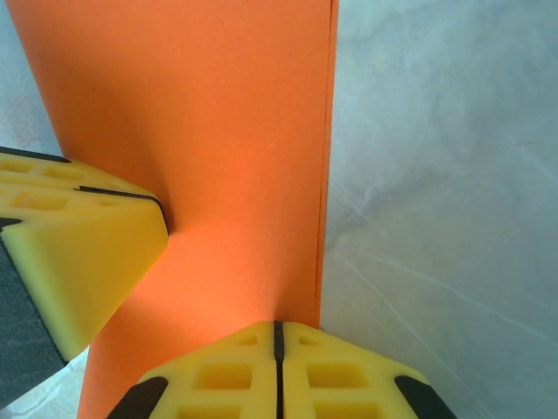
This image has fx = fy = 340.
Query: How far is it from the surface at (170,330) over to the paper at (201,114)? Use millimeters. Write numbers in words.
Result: Seventy-four millimetres
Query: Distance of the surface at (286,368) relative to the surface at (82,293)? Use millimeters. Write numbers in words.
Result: Forty-eight millimetres
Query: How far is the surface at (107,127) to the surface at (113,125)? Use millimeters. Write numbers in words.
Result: Three millimetres
